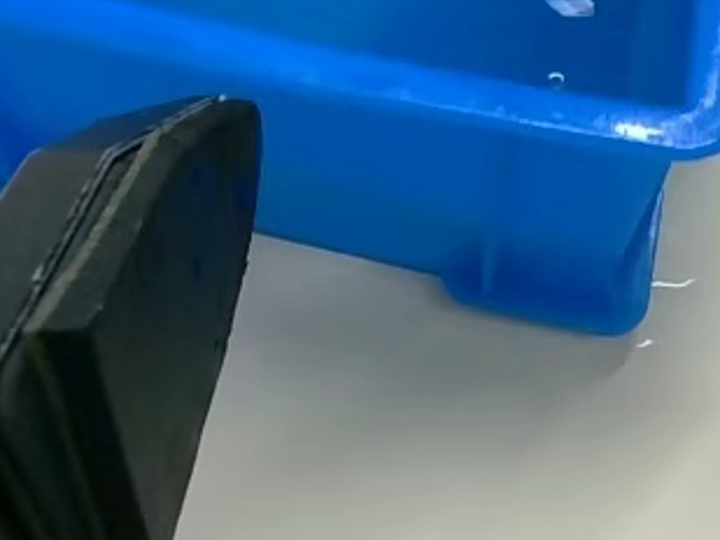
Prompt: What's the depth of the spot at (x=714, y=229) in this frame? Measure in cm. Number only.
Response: 22.3

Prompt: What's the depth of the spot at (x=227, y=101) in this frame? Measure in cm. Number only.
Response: 9.3

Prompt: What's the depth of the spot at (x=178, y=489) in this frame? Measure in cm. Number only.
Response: 7.8

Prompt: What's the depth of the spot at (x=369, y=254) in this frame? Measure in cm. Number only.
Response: 22.4

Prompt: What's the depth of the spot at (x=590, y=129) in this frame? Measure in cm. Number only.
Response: 14.9

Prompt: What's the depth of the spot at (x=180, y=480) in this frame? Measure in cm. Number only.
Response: 7.8

